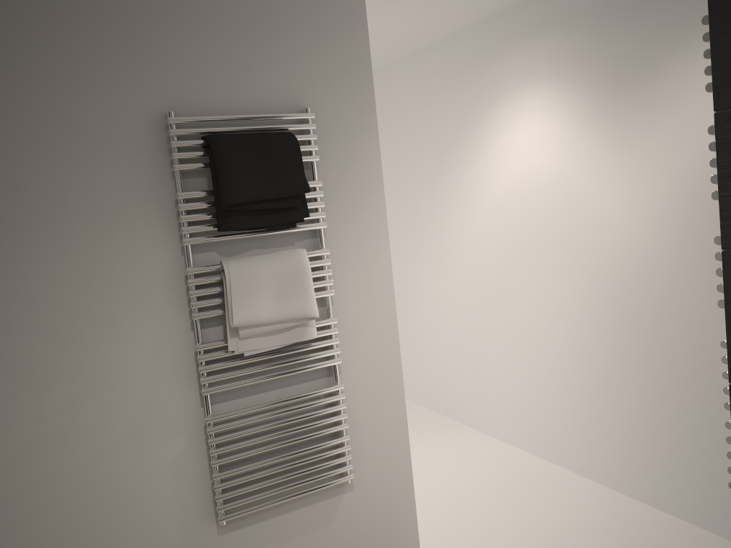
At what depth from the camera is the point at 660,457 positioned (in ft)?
9.76

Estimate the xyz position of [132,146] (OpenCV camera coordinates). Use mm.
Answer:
(-683, -375, 1861)

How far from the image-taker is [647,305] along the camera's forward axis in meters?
2.91

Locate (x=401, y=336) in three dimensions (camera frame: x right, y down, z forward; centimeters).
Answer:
(28, 49, 495)

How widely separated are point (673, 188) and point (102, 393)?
2.35m

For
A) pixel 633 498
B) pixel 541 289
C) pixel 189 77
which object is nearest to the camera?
pixel 189 77

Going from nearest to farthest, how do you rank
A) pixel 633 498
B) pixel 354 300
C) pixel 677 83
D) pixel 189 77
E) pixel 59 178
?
1. pixel 59 178
2. pixel 189 77
3. pixel 354 300
4. pixel 677 83
5. pixel 633 498

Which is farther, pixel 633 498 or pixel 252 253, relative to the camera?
pixel 633 498

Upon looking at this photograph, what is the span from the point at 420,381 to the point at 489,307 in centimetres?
111

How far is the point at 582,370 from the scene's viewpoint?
3327mm

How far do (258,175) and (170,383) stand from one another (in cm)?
69

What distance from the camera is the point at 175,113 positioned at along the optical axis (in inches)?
75.2

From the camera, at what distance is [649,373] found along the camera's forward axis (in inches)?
117

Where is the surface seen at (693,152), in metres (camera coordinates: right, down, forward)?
(1.34, -0.50, 2.59)

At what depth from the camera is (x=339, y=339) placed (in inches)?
87.1

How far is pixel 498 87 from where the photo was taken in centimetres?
356

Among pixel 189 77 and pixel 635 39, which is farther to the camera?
pixel 635 39

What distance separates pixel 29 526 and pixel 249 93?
4.63 ft

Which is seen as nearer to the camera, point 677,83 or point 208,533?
point 208,533

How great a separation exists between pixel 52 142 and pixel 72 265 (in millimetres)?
346

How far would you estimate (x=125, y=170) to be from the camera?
1.86 metres

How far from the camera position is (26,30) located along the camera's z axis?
1.72 meters

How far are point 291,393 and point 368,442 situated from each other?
14.1 inches
